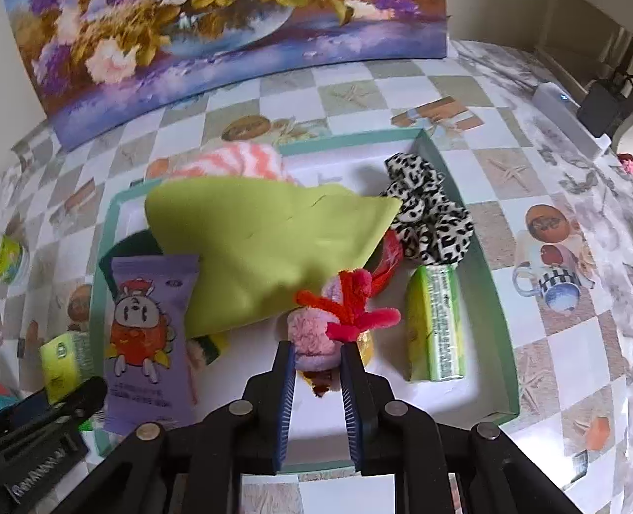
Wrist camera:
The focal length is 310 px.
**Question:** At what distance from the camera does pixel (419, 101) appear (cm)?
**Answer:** 28.3 cm

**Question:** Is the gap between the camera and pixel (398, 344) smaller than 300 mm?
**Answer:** yes

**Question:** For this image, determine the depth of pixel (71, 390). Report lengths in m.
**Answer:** 0.127 m

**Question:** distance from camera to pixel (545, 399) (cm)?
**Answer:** 15.8 cm

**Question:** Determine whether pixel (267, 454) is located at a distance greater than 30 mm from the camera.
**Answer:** yes

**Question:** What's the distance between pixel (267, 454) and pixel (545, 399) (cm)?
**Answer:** 21.1 cm

